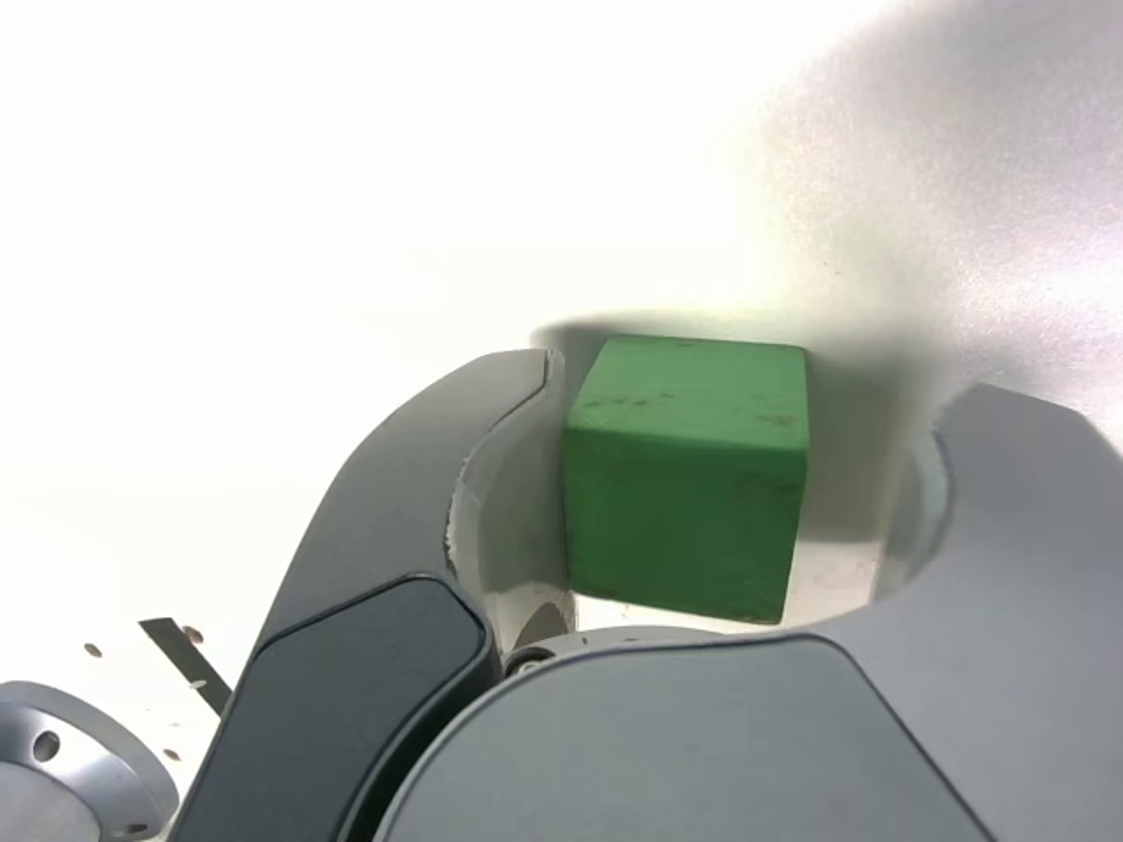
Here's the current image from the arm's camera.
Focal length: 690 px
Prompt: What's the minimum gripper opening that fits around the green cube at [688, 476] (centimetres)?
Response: 4.0 centimetres.

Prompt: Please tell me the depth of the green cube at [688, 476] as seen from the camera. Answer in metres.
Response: 0.113 metres.

